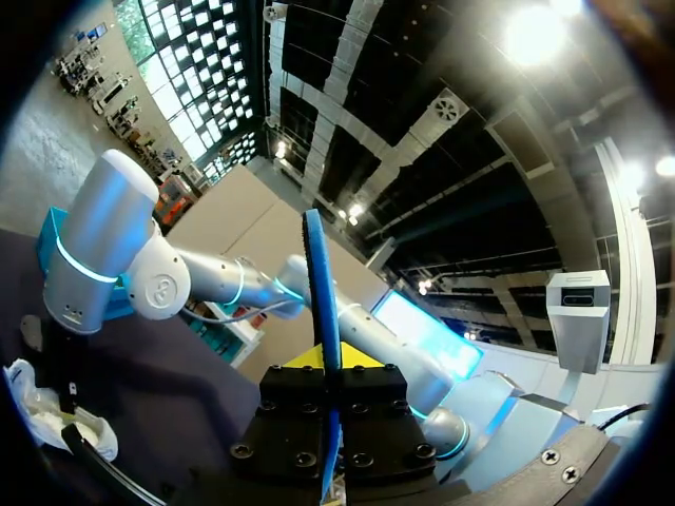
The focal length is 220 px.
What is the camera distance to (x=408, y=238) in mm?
7602

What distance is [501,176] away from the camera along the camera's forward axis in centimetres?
391.3

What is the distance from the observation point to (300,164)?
29.261ft

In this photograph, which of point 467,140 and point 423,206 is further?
point 423,206

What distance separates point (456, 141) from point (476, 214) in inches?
77.92

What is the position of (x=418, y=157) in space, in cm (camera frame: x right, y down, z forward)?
(218.0, -266.3, 518.5)

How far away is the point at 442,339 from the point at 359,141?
5.98 m

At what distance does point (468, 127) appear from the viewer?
3.69 m

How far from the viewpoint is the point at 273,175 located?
9284mm

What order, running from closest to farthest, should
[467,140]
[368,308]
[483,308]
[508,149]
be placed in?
[368,308] < [508,149] < [467,140] < [483,308]

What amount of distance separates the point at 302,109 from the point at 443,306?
9.91 meters

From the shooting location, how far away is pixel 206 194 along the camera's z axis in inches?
91.71

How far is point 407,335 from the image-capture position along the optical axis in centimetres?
177.7

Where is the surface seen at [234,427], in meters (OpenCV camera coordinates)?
(-0.326, 0.546, 0.510)

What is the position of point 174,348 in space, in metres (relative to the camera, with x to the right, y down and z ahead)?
(-0.594, 0.332, 0.615)

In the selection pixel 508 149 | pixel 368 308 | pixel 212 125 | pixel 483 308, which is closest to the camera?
pixel 368 308

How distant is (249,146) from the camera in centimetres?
837.0

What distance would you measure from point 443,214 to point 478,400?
6576 millimetres

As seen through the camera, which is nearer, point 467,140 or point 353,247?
point 467,140

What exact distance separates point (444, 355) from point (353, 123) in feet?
19.86

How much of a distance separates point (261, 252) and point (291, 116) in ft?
22.55

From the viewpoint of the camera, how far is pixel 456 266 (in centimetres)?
710.1

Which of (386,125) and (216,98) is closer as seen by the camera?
(386,125)
